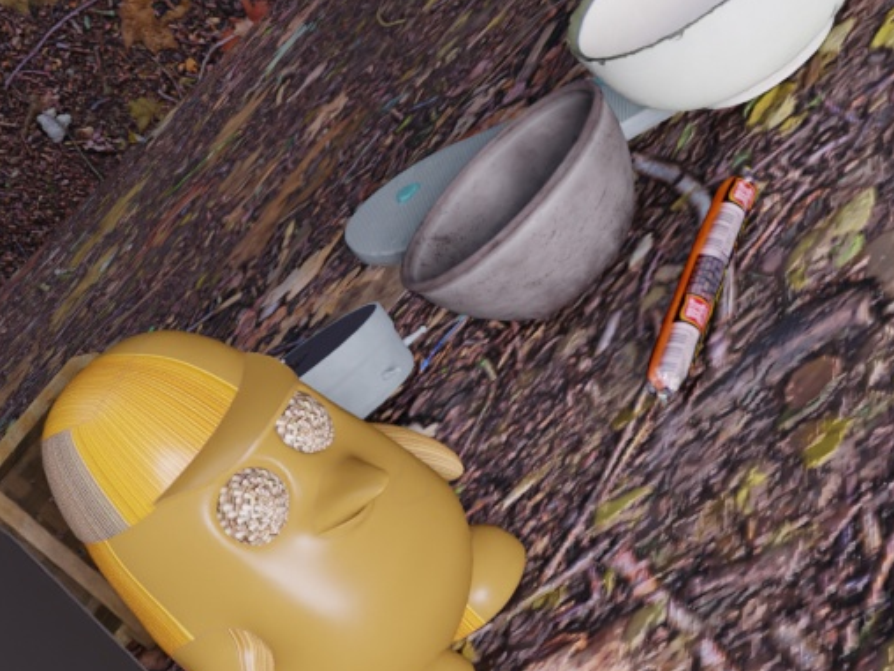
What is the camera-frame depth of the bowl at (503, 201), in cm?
87.6
